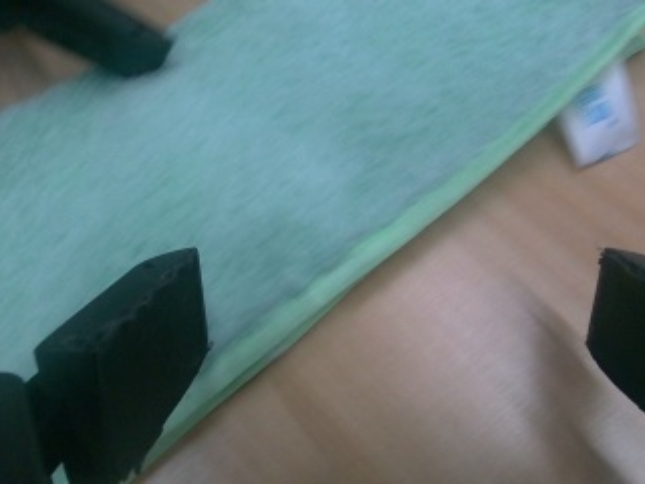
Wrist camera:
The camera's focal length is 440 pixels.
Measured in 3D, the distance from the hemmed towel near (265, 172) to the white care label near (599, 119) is 0.10 m.
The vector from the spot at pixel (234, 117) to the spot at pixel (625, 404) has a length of 0.14 m.
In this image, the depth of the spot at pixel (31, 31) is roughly 0.15 m.
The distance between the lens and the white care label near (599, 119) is 0.12 m.
